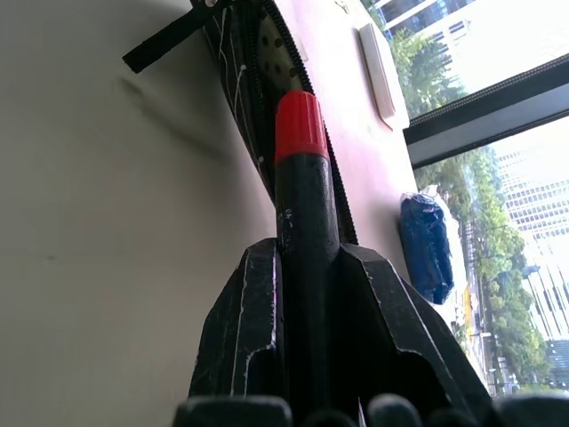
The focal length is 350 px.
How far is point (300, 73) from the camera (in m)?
0.15
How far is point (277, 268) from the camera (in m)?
0.08
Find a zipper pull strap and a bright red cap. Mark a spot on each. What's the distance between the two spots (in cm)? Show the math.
Zipper pull strap: pixel (171, 36), depth ≈ 17.0 cm
Bright red cap: pixel (299, 119), depth ≈ 11.3 cm
Difference across the image ≈ 8.2 cm
Depth difference = 17.0 - 11.3 = 5.7 cm
Distance = √(difference across the image² + depth difference²) = √(8.2² + 5.7²) = 10.0 cm
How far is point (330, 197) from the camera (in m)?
0.10
